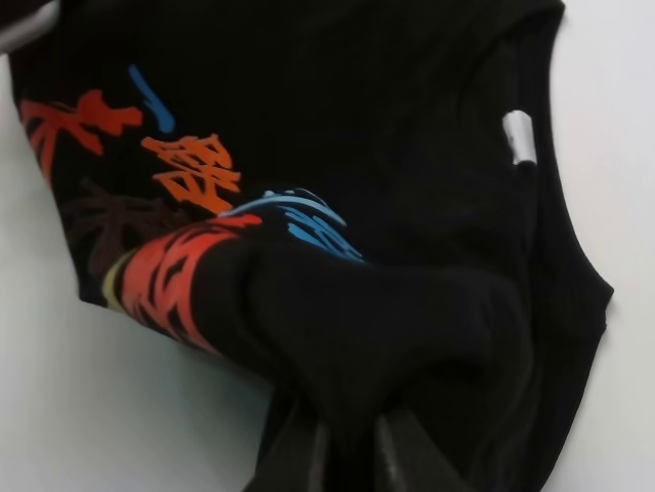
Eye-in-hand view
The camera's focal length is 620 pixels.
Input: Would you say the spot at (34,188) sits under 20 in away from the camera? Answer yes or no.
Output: yes
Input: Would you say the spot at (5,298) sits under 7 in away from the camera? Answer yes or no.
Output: no
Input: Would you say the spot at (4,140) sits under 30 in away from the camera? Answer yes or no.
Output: yes
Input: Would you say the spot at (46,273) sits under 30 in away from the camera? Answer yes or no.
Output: yes
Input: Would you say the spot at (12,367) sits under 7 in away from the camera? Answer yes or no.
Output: no
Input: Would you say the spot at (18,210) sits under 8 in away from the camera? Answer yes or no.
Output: no
